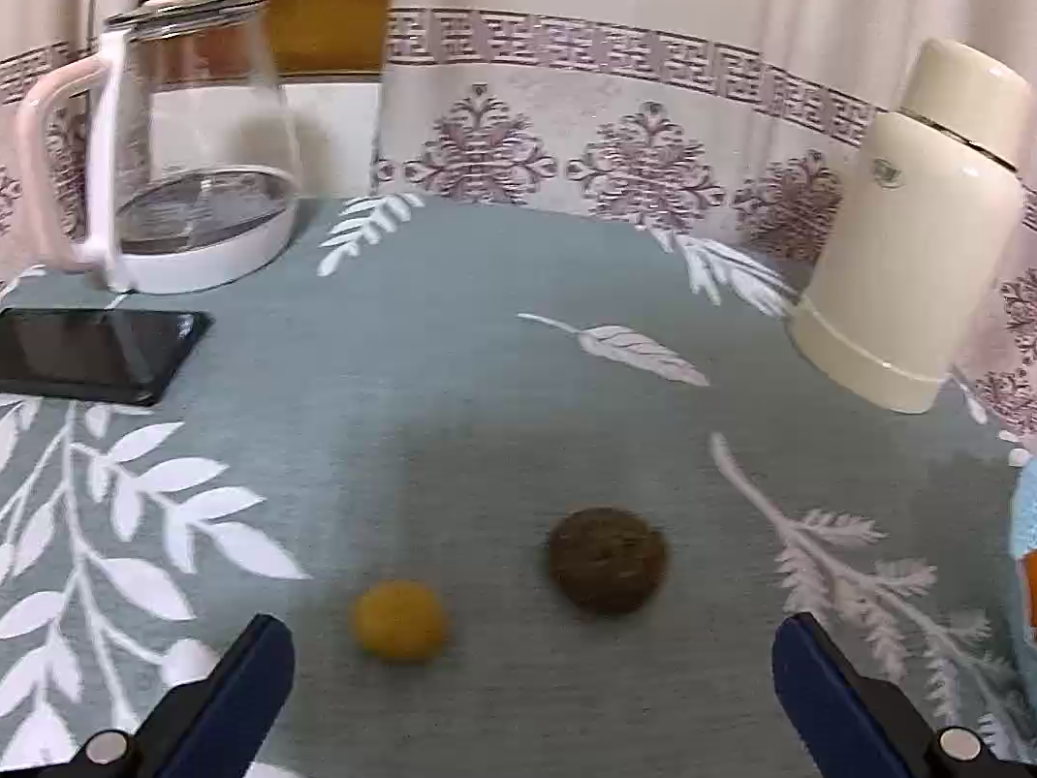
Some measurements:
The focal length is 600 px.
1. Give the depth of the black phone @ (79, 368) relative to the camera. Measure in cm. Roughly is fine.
24 cm
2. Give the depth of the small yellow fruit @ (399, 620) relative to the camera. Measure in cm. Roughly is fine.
17 cm
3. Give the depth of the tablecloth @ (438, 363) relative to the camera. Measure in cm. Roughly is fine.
29 cm
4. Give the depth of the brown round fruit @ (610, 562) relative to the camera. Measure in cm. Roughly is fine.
20 cm
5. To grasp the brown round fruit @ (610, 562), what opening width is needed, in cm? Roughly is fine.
4 cm
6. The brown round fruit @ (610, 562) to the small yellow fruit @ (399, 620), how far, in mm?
72 mm
